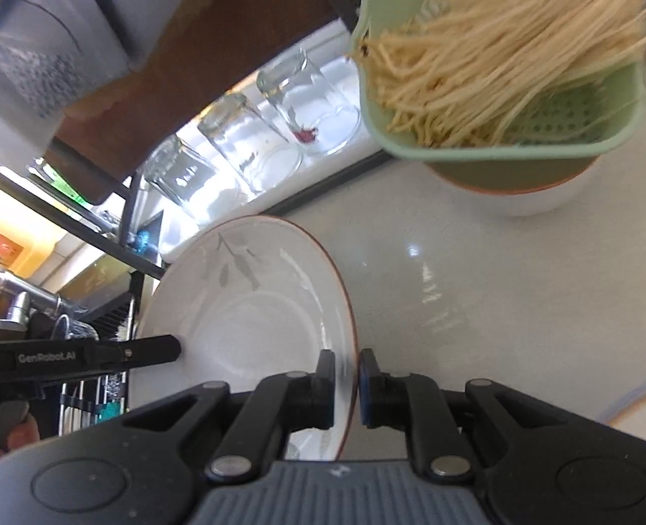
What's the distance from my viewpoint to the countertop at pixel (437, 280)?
0.227 meters
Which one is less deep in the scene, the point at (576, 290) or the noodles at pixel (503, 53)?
The noodles at pixel (503, 53)
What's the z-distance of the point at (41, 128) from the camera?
0.223 meters
